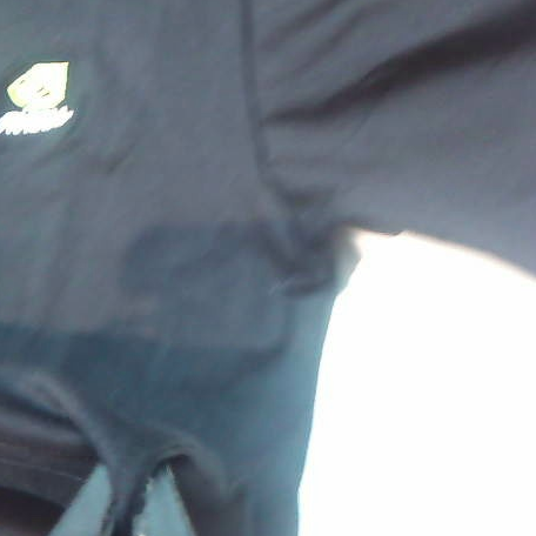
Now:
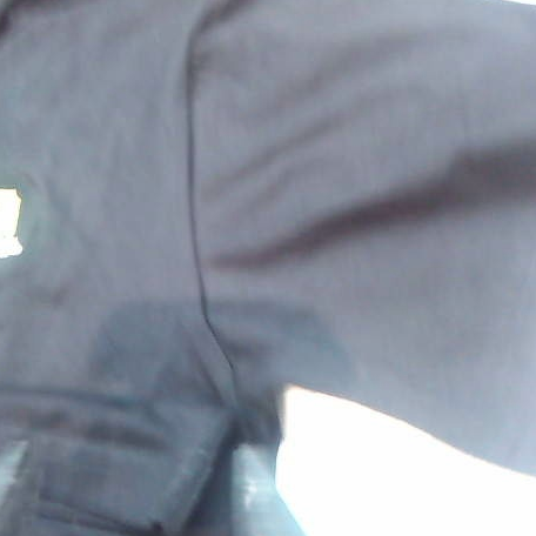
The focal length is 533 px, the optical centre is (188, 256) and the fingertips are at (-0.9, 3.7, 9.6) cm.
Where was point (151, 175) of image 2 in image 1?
[203, 36]
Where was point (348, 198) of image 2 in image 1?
[425, 34]
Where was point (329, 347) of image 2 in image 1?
[400, 191]
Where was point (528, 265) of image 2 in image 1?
out of view
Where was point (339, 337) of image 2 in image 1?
[412, 182]
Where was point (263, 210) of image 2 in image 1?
[328, 59]
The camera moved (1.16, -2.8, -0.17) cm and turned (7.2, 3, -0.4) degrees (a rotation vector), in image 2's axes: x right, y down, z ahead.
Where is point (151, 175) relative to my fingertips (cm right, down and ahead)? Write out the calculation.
In image 1: (203, 36)
Lens distortion: small
Corrected for the turn = (203, 36) rotated by (-7.2, -3, 0.4) degrees = (176, 111)
Disparity in y = 111 − 175 = -64 px
Pixels from centre = 111 − 256 = -145 px
Depth = (focal length × move down − pixels from centre × move ahead) ÷ disparity = (533 × (-2.8) − (-145) × (-0.17)) ÷ (-64) = (-1492.4 − 24.65) ÷ (-64) = -1517.05 ÷ (-64) = 23.7 cm
Right of the camera = (x − centre x) × depth ÷ focal length = (151 − 188) × 23.7 ÷ 533 = -1.6 cm
Down from the camera = (y − centre y) × depth ÷ focal length = (175 − 256) × 23.7 ÷ 533 = -3.6 cm
From the fingertips = (right, down, depth) − fingertips = (-1.6, -3.6, 23.7) − (-0.9, 3.7, 9.6) = (-0.7, -7.3, 14.1) cm
Would the fingertips close on that exact spot? no
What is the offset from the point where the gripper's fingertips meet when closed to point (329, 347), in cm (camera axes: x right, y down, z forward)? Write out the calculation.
In image 1: (400, 191)
Lens distortion: small
Corrected for the turn = (400, 191) rotated by (-7.2, -3, 0.4) degrees = (367, 260)
Disparity in y = 260 − 347 = -87 px
Pixels from centre = 260 − 256 = 4 px
Depth = (focal length × move down − pixels from centre × move ahead) ÷ disparity = (533 × (-2.8) − 4 × (-0.17)) ÷ (-87) = (-1492.4 − (-0.68)) ÷ (-87) = -1491.72 ÷ (-87) = 17.1 cm
Right of the camera = (x − centre x) × depth ÷ focal length = (329 − 188) × 17.1 ÷ 533 = 4.5 cm
Down from the camera = (y − centre y) × depth ÷ focal length = (347 − 256) × 17.1 ÷ 533 = 2.9 cm
From the fingertips = (right, down, depth) − fingertips = (4.5, 2.9, 17.1) − (-0.9, 3.7, 9.6) = (5.4, -0.8, 7.5) cm
Would the fingertips close on that exact spot? no
